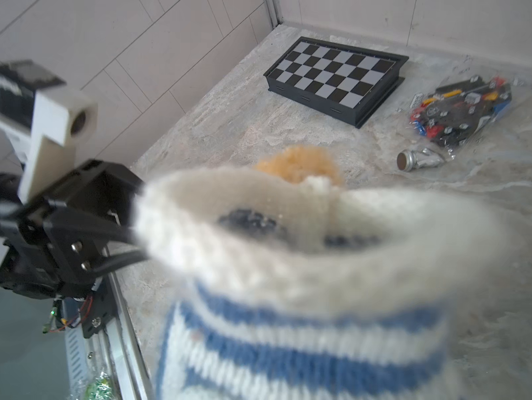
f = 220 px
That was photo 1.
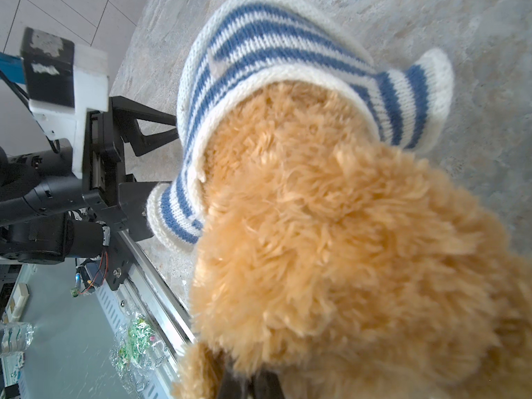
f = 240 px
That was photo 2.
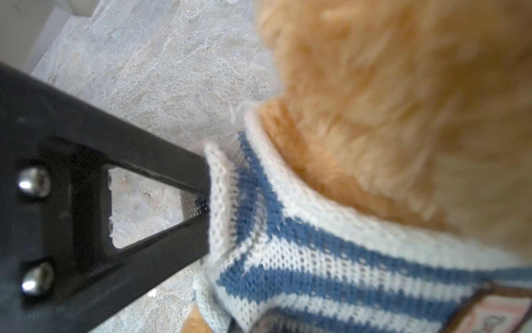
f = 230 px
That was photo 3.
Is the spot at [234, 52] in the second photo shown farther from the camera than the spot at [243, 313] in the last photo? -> Yes
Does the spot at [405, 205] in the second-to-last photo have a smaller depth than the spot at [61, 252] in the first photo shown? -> Yes
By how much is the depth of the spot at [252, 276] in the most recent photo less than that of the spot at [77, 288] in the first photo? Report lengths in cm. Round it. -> 33 centimeters
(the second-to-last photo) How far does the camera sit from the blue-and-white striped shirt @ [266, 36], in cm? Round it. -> 12 centimeters
